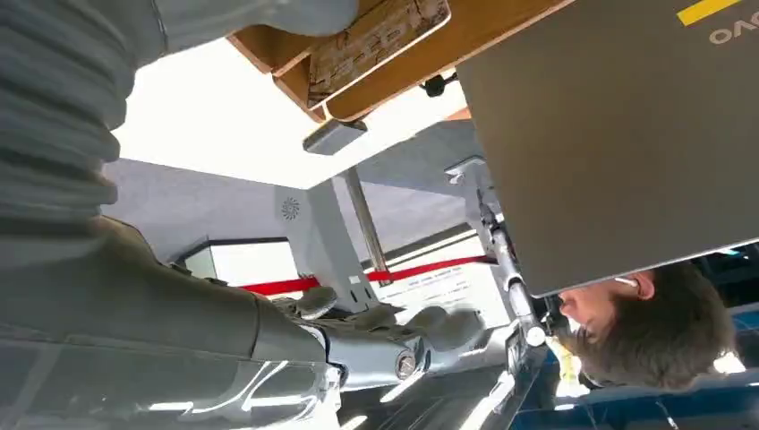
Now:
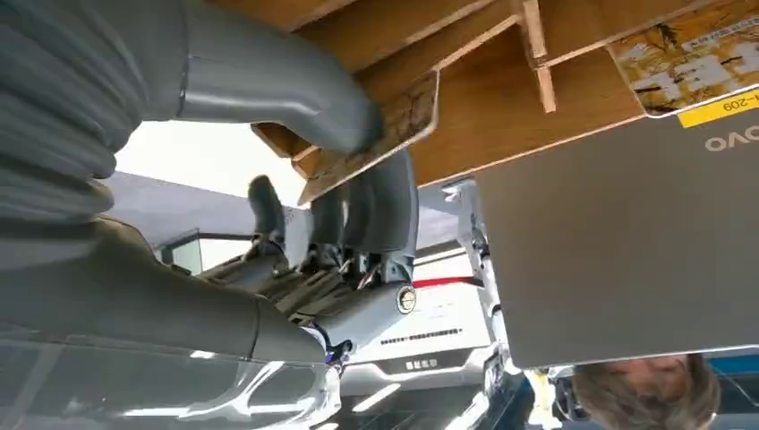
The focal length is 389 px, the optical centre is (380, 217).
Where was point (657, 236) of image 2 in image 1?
[665, 139]
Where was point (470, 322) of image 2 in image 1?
[487, 304]
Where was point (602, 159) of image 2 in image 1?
[600, 73]
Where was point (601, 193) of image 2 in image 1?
[601, 108]
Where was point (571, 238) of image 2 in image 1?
[575, 157]
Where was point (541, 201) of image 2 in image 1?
[540, 126]
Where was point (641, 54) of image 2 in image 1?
out of view
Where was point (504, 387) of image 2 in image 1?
[528, 364]
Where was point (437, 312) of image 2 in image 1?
[453, 296]
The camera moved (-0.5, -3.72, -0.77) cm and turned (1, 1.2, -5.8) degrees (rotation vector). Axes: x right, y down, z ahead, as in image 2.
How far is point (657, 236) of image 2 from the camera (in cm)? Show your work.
In image 1: (665, 139)
Lens distortion: small
Corrected for the turn = (665, 139) rotated by (-1, -1.2, 5.8) degrees = (658, 175)
Shift in y = 175 - 236 = -61 px
Pixels from centre = 175 - 217 = -42 px
Depth = (focal length · move down - pixels from centre · move ahead) / shift = (389 · (-3.72) - (-42) · (-0.77)) / (-61) = (-1447.08 - 32.34) / (-61) = -1479.42 / (-61) = 24.3 cm
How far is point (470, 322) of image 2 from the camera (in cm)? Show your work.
In image 1: (487, 304)
Lens distortion: small
Corrected for the turn = (487, 304) rotated by (-1, -1.2, 5.8) degrees = (469, 321)
Shift in x = 469 - 470 = -1 px, too small to triangulate
Depth by eye ≈ 580.0 cm
